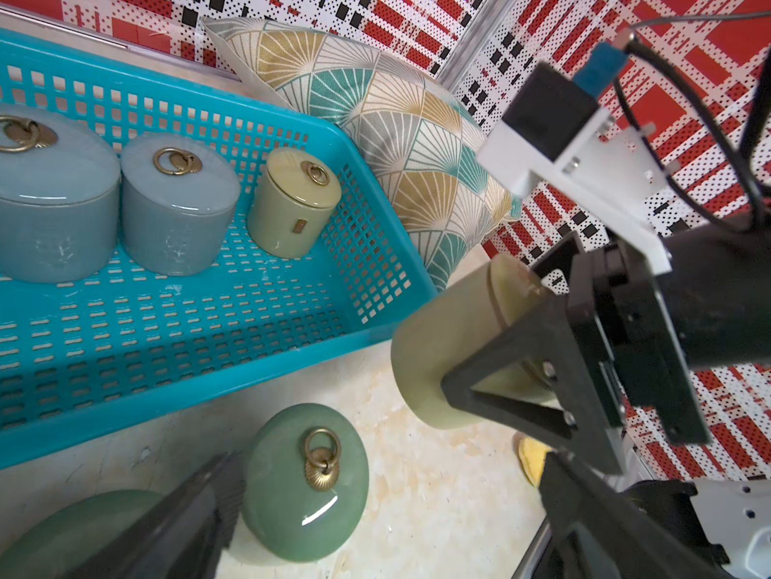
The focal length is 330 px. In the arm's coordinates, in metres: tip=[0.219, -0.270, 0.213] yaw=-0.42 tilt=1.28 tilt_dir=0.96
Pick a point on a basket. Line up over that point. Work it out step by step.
Basket: pixel (123, 321)
Spot straight below the gripper: (263, 531)
Offset right in the image: about -0.122 m
Offset up in the image: about 0.128 m
Image right, in the arm's axes = (cos(yaw), sin(yaw)) = (cos(-0.42), sin(-0.42)) = (0.913, -0.408)
Image up, in the arm's axes = (-sin(yaw), cos(yaw)) = (0.408, 0.913)
Move = offset right * image right + offset up * image up = -0.122 * (0.913, -0.408) + 0.128 * (0.408, 0.913) = (-0.059, 0.167) m
Goal = tip + move = (0.219, -0.270) + (-0.059, 0.167) = (0.160, -0.103) m
Distance to move = sqrt((-0.059)^2 + 0.167^2) = 0.177 m
Lined up before the move (within 0.02 m)? 0.177 >= 0.02, so no
